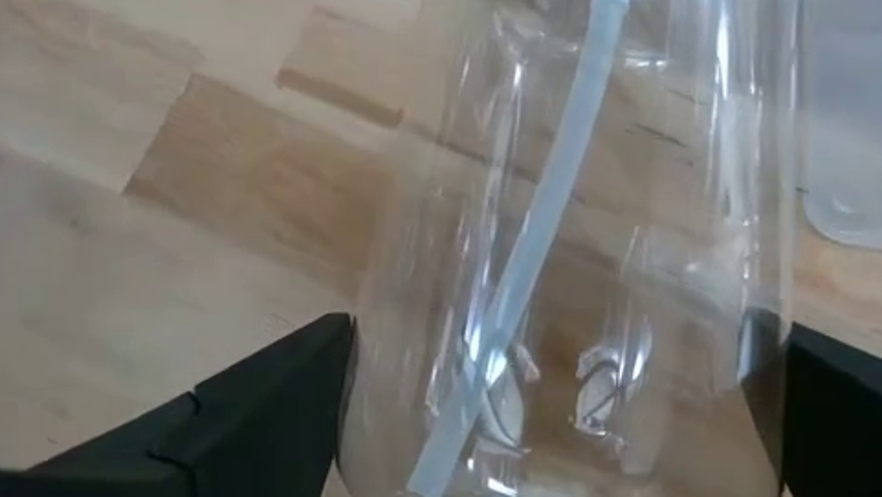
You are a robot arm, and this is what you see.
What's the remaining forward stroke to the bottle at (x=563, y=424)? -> 1.5cm
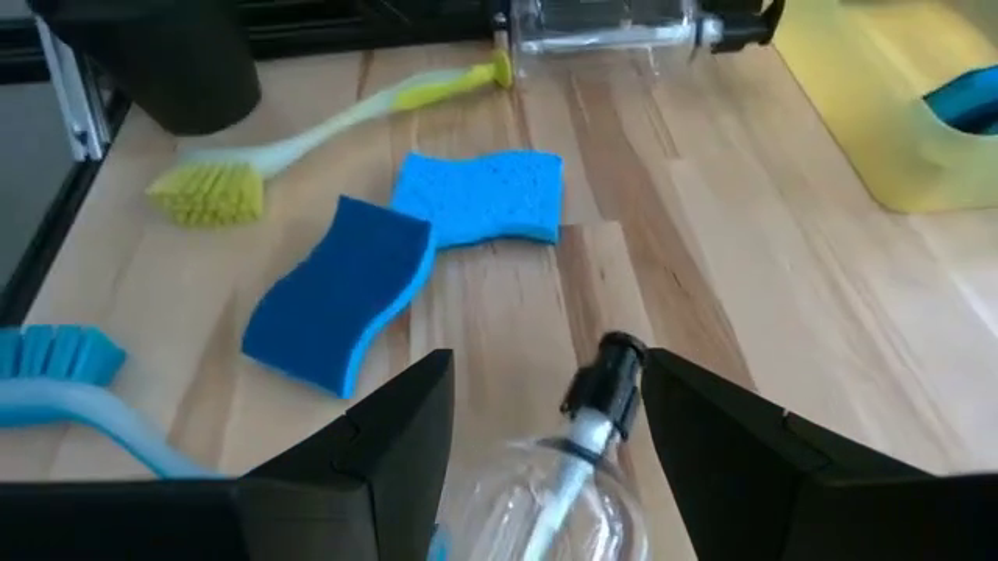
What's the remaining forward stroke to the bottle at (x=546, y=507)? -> 5.4cm
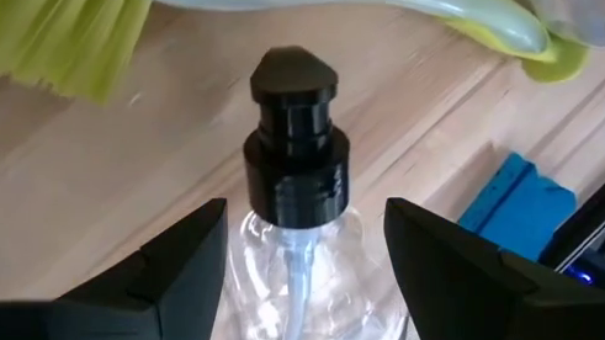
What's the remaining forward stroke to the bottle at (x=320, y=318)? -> 8.2cm
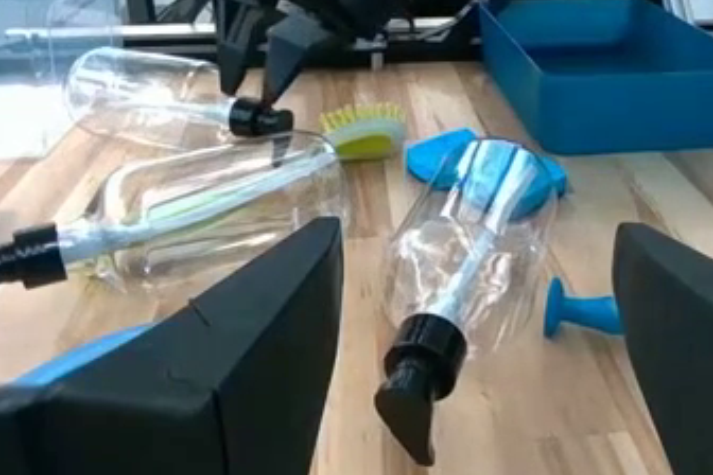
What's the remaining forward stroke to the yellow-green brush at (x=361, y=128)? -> 39.9cm
